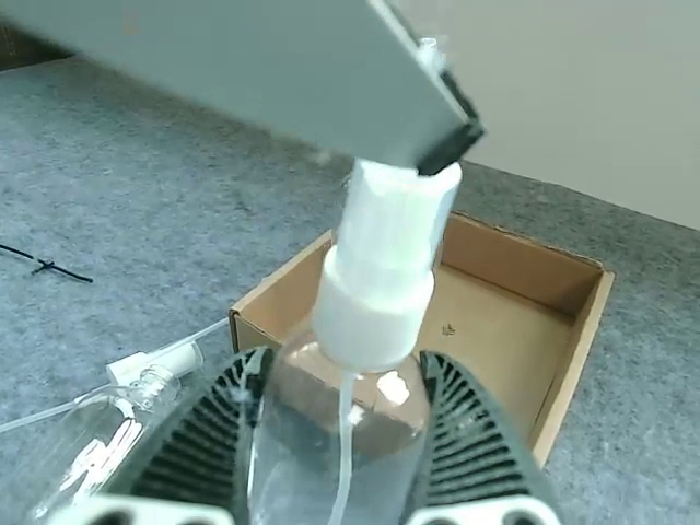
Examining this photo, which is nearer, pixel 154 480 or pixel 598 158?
pixel 154 480

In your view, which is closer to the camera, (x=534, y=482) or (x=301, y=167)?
(x=534, y=482)

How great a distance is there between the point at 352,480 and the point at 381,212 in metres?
0.059

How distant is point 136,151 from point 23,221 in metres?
0.125

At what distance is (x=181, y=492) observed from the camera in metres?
0.079

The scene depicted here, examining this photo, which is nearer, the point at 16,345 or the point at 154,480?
the point at 154,480

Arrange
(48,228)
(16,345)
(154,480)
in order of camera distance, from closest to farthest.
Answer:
1. (154,480)
2. (16,345)
3. (48,228)

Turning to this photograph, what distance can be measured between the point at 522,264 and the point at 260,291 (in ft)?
0.540

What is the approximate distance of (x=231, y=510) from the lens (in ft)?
0.263

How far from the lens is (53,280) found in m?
0.307

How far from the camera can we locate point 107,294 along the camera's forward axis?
30.0 centimetres

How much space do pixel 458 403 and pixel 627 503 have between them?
174 mm

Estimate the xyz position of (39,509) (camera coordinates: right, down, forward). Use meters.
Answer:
(-0.132, 0.100, 0.200)

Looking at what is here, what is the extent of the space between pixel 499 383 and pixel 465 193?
8.12 inches

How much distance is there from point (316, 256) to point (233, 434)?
0.192 m

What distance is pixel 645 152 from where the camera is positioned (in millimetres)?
397

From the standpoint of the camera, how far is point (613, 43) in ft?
1.218

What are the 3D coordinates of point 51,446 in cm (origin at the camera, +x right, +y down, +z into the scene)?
(-13.9, 8.2, 22.1)

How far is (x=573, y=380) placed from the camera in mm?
218

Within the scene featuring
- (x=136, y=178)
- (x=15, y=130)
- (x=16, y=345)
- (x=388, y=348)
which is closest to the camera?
(x=388, y=348)

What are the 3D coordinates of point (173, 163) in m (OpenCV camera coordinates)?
(-0.167, -0.088, 0.436)

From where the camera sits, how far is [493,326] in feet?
0.981

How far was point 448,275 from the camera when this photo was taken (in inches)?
13.18
